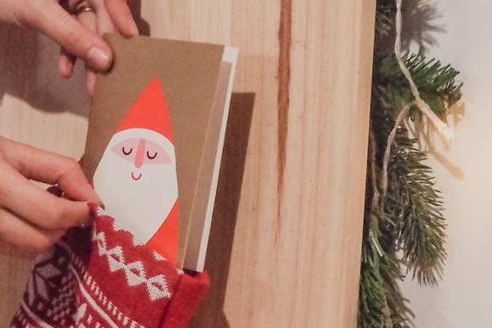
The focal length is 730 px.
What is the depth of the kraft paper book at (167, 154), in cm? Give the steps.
Edges: (216, 44), (182, 269)
Physical size ≈ 18.9 cm
Size in pixels = √((216 − 182)² + (269 − 44)²) = 228 px
Depth = focal length × physical size ÷ size in pixels = 730 × 18.9 ÷ 228 = 60.5 cm
